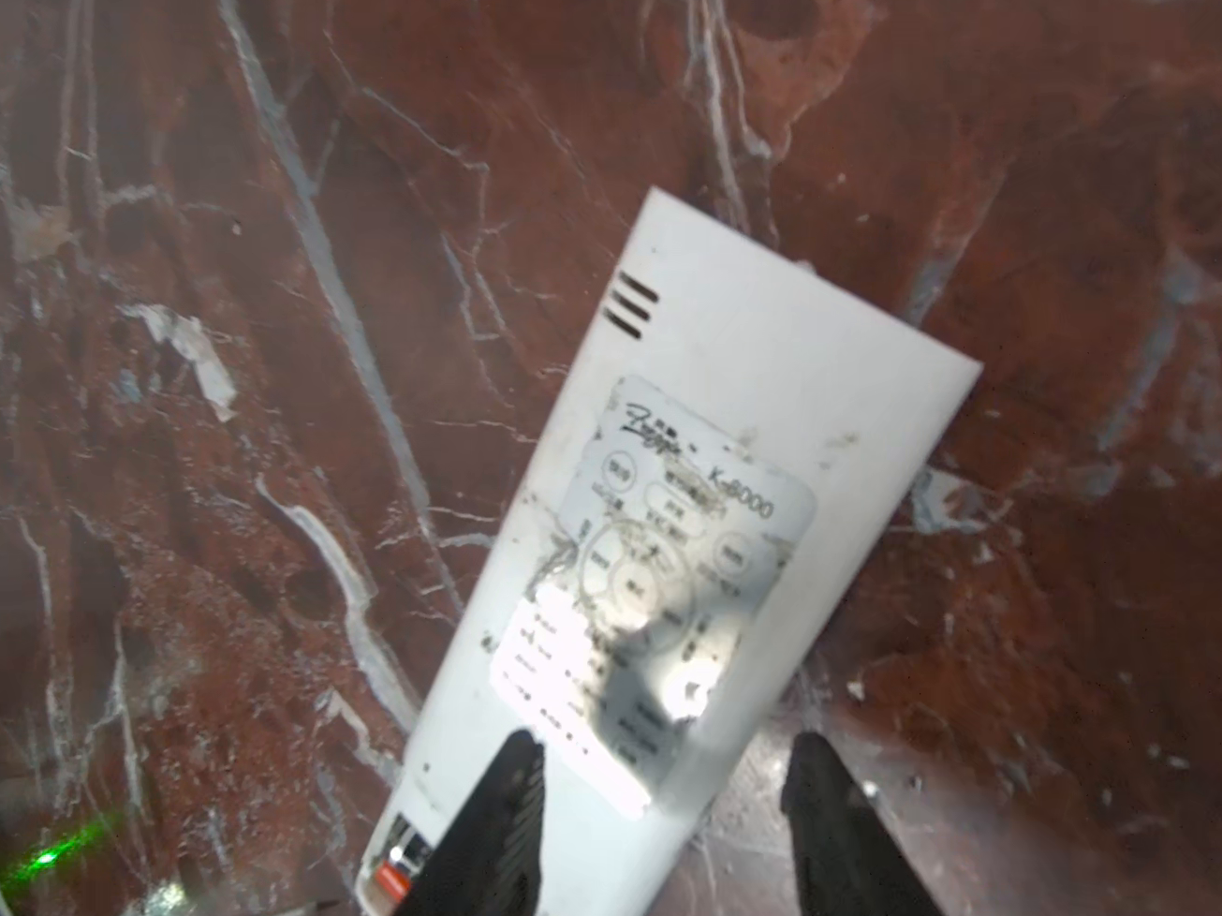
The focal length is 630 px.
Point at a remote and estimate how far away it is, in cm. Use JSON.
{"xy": [717, 379], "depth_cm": 9.3}
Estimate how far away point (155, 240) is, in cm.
17.9
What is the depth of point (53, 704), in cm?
21.8
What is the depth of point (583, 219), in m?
0.122
